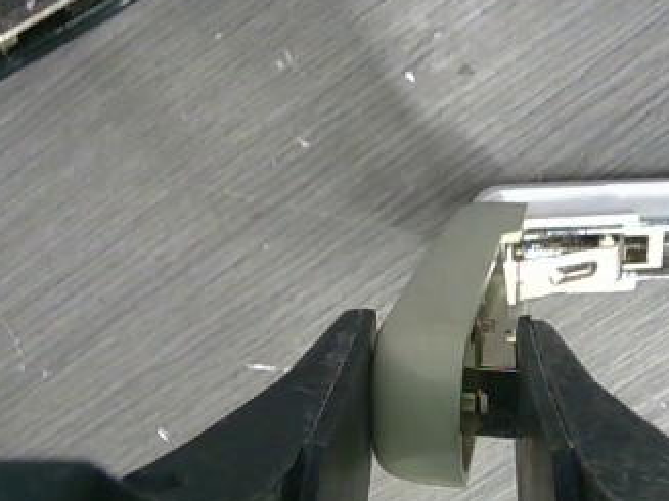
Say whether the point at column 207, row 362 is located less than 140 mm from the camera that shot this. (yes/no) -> no
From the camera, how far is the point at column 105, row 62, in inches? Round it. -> 8 in
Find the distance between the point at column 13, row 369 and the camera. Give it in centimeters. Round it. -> 25 cm
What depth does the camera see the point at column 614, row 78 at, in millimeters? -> 219 mm
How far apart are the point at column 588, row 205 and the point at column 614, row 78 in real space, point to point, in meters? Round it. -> 0.04 m
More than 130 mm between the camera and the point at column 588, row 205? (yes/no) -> yes
